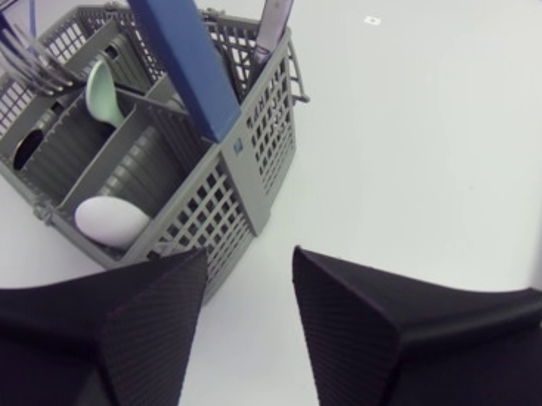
Give the depth of the spot at pixel 358,169 relative to the camera. (Unit: m) Roughly is fine. Answer: 0.26 m
Determine whether the spot at pixel 427,83 is positioned at a distance of less than 0.45 m from the camera. Answer: Yes
Which of the spot at pixel 6,189 and the spot at pixel 229,389 is at the greater distance from the camera? Answer: The spot at pixel 6,189
is the spot at pixel 124,194 closer than 0.08 m to the camera Answer: No
Checking: how far is the spot at pixel 421,39 from my camera right now? (Unit: m) Roughly is fine. Answer: 0.32 m
